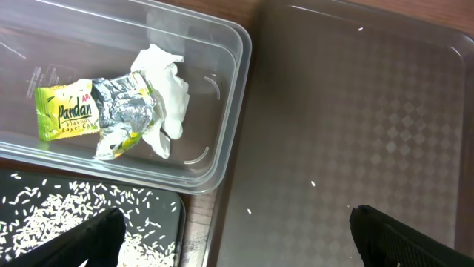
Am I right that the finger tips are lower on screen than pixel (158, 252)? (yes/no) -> No.
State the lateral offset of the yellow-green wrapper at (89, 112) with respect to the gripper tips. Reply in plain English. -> Measured sideways from the fingers, the position of the yellow-green wrapper at (89, 112) is 5.9 inches left.
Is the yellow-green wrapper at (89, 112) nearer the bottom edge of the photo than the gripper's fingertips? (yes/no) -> No.
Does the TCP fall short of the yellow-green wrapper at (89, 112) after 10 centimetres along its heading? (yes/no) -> Yes
